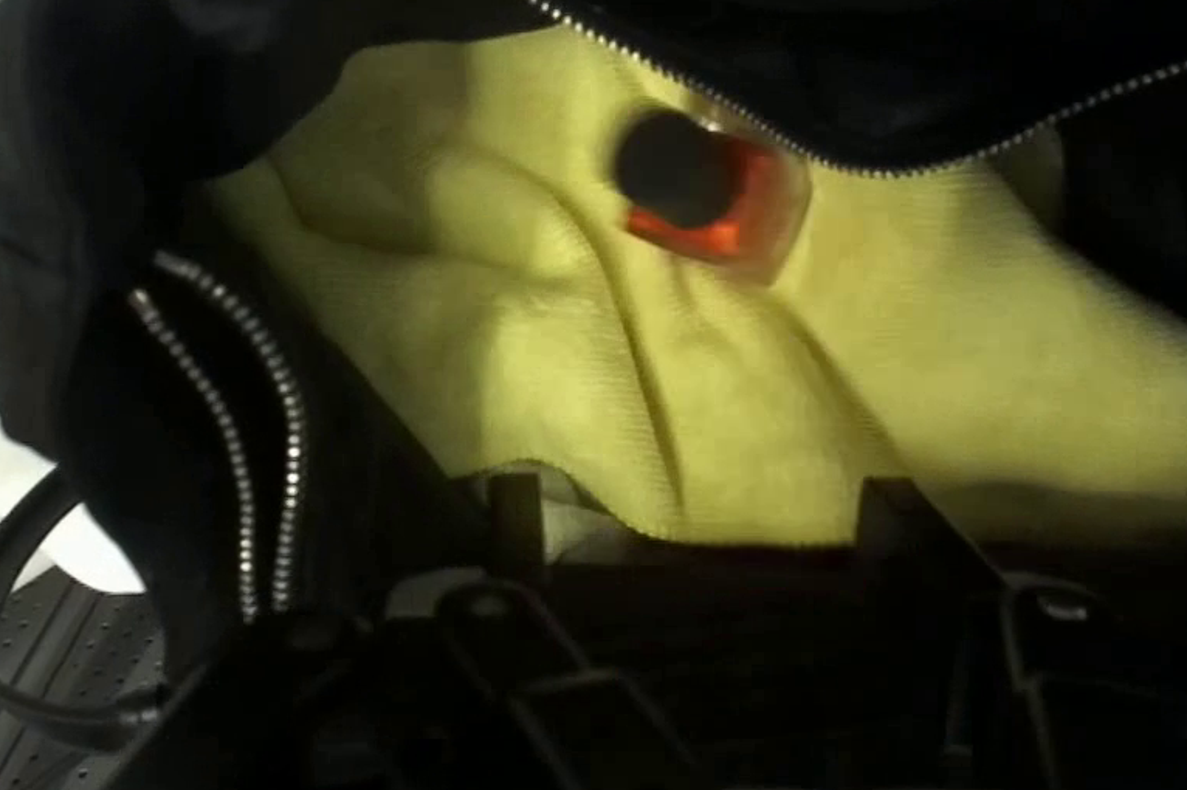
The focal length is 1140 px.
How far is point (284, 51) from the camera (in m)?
0.174
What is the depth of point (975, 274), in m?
0.233
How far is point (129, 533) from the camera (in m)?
0.167
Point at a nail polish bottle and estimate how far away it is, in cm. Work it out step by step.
Position in the image: (715, 188)
Edges: (616, 152), (797, 229)
Apparent size = √((797 - 616)² + (229 - 152)²) = 197 px
True size ≈ 4.2 cm
Distance = focal length × true size / apparent size = 1140 × 4.2 / 197 = 24.3 cm
